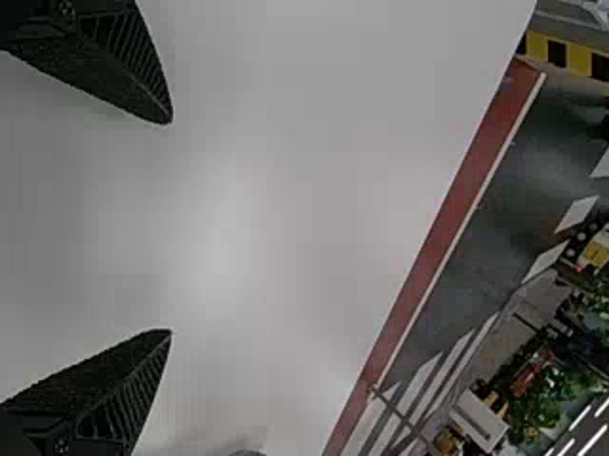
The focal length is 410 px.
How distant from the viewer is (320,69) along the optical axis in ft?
0.794

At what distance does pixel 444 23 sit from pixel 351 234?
18.2 centimetres

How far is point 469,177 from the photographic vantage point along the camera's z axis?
2563mm

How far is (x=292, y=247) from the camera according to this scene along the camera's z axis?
0.318 m

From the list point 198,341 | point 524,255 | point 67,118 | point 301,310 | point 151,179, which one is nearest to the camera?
point 67,118

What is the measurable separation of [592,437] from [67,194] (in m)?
10.980

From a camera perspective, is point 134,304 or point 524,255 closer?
point 134,304

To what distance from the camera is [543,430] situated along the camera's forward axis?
9519 mm

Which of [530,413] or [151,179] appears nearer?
[151,179]

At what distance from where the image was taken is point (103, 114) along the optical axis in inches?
7.06

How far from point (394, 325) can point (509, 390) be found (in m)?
7.717

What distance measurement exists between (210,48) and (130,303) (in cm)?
14.8

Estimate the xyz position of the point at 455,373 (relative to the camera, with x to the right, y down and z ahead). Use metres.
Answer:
(2.238, 2.152, 5.921)

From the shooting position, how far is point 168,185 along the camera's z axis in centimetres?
21.8

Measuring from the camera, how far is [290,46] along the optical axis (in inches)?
8.64

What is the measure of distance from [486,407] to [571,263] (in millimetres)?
3233

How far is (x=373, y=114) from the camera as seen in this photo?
11.67 inches

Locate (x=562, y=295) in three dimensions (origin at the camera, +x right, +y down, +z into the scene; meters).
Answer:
(5.796, 1.522, 8.803)

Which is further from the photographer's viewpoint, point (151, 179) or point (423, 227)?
point (423, 227)

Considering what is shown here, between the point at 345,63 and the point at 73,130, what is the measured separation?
0.155 meters

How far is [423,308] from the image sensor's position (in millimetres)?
3367

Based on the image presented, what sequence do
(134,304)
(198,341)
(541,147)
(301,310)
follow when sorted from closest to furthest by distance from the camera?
(134,304), (198,341), (301,310), (541,147)

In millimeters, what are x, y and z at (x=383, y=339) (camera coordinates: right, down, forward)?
(607, 850, 3111)
